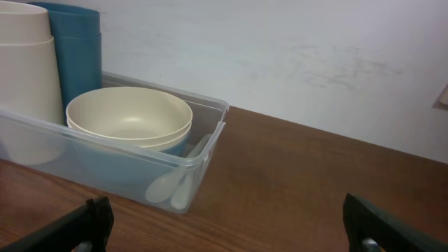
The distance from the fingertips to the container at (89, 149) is 227 mm.
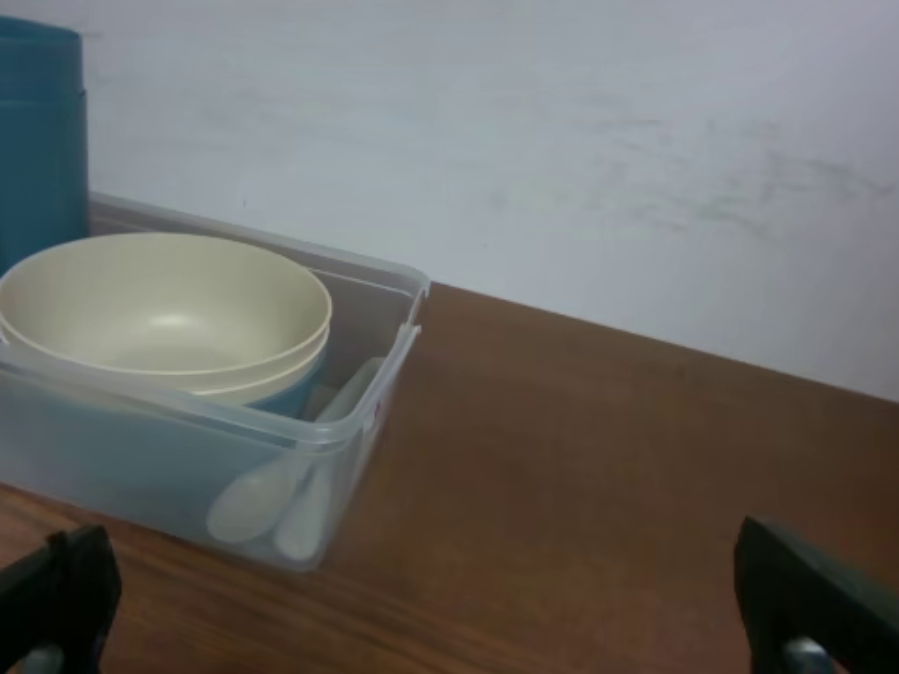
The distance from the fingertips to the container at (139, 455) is 212 mm.
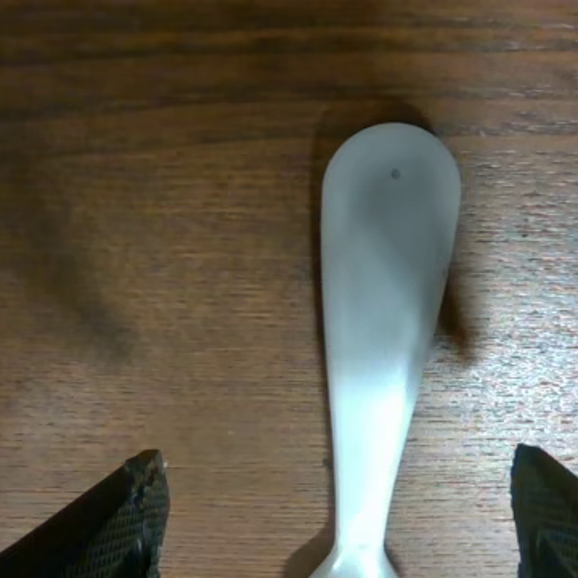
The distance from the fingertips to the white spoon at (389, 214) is 49 mm.
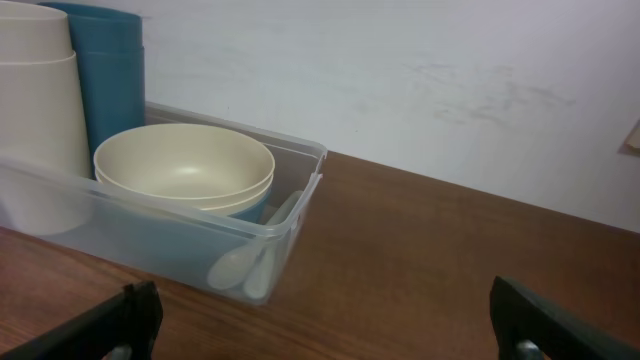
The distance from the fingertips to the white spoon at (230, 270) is 196 mm.
